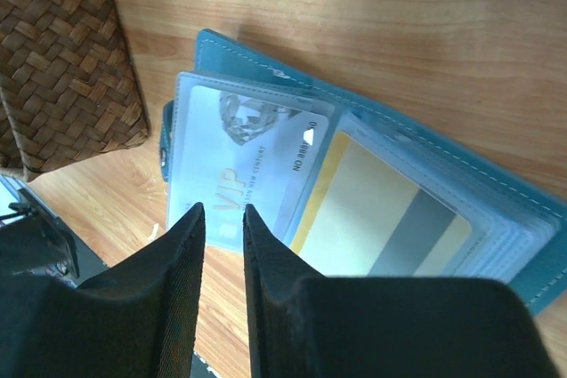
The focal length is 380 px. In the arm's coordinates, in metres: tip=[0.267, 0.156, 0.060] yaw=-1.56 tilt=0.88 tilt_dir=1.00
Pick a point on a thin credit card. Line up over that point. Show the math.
Thin credit card: at (376, 229)
Going straight down, the gripper lands at: (251, 198)
Gap right in the image: about 0.049 m
Gap up in the image: about 0.002 m
Image right, in the arm's axes = (cos(yaw), sin(yaw)) = (cos(-1.56), sin(-1.56)) = (0.011, -1.000)
Image up, in the arm's axes = (-sin(yaw), cos(yaw)) = (1.000, 0.011)
Move = gap right * image right + gap up * image up = 0.049 * (0.011, -1.000) + 0.002 * (1.000, 0.011) = (0.003, -0.049) m
Goal = tip + move = (0.267, 0.156) + (0.003, -0.049) = (0.270, 0.107) m
Length of the move = sqrt(0.003^2 + (-0.049)^2) = 0.049 m
Lined up already (within 0.02 m)? 0.049 >= 0.02, so no
